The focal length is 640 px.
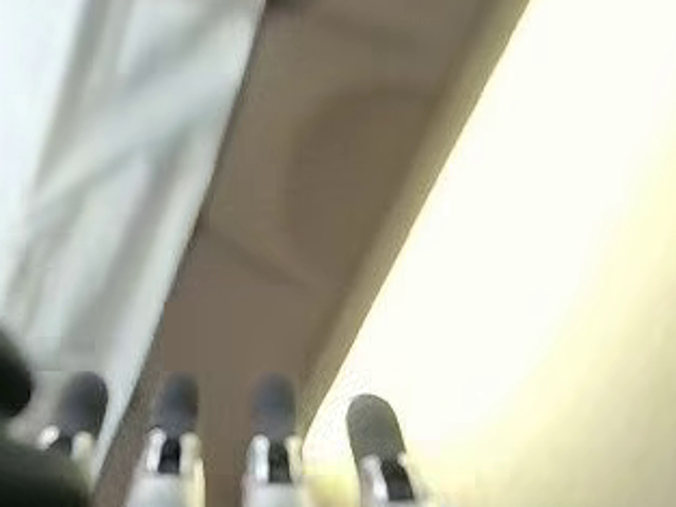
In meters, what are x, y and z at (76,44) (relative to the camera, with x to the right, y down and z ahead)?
(-0.195, -0.159, 0.479)

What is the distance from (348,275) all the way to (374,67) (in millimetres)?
165

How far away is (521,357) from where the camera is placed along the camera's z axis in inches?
27.97

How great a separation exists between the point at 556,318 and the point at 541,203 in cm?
11.3

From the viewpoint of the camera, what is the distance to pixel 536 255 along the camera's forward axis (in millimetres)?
711

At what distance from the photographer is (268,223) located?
1.964ft

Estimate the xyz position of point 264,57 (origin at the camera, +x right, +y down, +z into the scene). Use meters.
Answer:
(-0.066, -0.169, 0.589)

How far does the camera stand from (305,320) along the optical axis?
58.9 cm

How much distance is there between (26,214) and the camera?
50.5 cm

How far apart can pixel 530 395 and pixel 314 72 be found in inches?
15.22

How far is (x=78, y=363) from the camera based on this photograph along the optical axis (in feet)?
1.961

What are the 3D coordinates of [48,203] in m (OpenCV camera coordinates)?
(-0.239, -0.045, 0.511)

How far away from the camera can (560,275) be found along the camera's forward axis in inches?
27.60

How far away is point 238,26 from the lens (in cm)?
55.7

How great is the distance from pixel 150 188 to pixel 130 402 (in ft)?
0.818

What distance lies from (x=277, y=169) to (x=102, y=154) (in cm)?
15.5

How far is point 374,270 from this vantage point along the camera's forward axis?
0.577m

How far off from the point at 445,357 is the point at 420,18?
35.5 cm
